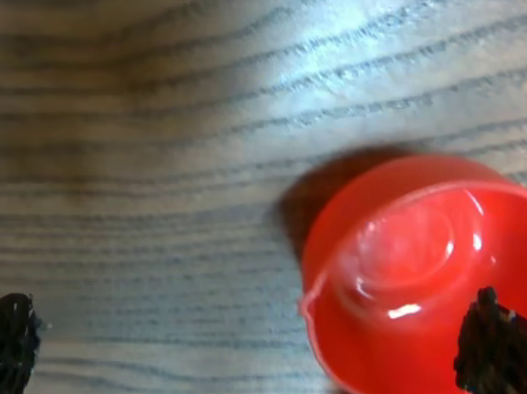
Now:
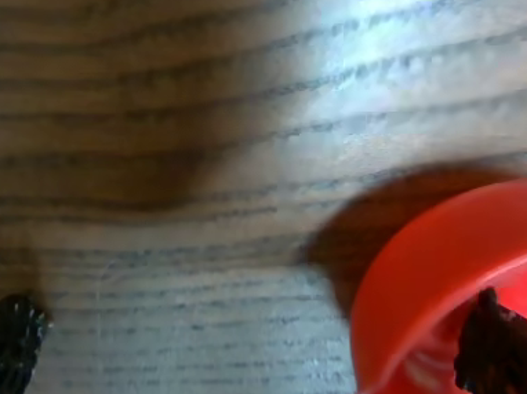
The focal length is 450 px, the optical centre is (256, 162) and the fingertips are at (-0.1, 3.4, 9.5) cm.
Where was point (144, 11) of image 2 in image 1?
[148, 38]
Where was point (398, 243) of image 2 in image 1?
[332, 202]
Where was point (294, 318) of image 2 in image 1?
[263, 269]
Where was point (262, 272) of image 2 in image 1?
[238, 232]
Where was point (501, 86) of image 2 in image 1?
[409, 89]
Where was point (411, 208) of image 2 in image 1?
[348, 182]
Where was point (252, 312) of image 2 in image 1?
[230, 264]
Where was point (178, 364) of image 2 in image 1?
[174, 307]
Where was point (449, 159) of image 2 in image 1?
[374, 144]
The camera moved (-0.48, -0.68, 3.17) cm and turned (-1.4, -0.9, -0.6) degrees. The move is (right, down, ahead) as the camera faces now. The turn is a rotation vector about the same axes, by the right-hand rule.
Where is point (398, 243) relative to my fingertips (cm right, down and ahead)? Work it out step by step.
Same point in image 1: (332, 202)
Lens distortion: small
Corrected for the turn = (332, 202) rotated by (1.4, 0.9, 0.6) degrees = (339, 192)
Shift in x = 339 - 398 = -59 px
Pixels from centre = 339 - 256 = 83 px
Depth = (focal length · move right - pixels from centre · move ahead) / shift = (450 · (-0.48) - 83 · 3.17) / (-59) = (-216 - 263.11) / (-59) = -479.11 / (-59) = 8.1 cm
Right of the camera = (x - centre x) · depth / focal length = (398 - 256) · 8.1 / 450 = 2.6 cm
Down from the camera = (y - centre y) · depth / focal length = (243 - 162) · 8.1 / 450 = 1.5 cm
From the fingertips = (right, down, depth) - fingertips = (2.6, 1.5, 8.1) - (-0.1, 3.4, 9.5) = (2.7, -1.9, -1.4) cm
Would the fingertips close on that exact spot? no
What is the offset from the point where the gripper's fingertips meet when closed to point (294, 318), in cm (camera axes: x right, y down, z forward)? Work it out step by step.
Same point in image 1: (263, 269)
Lens distortion: small
Corrected for the turn = (263, 269) rotated by (1.4, 0.9, 0.6) degrees = (269, 258)
Shift in y = 258 - 318 = -60 px
Pixels from centre = 258 - 162 = 96 px
Depth = (focal length · move down - pixels from centre · move ahead) / shift = (450 · (-0.68) - 96 · 3.17) / (-60) = (-306 - 304.32) / (-60) = -610.32 / (-60) = 10.2 cm
Right of the camera = (x - centre x) · depth / focal length = (294 - 256) · 10.2 / 450 = 0.9 cm
Down from the camera = (y - centre y) · depth / focal length = (318 - 162) · 10.2 / 450 = 3.5 cm
From the fingertips = (right, down, depth) - fingertips = (0.9, 3.5, 10.2) - (-0.1, 3.4, 9.5) = (1.0, 0.1, 0.7) cm
Would the fingertips close on that exact spot? maybe
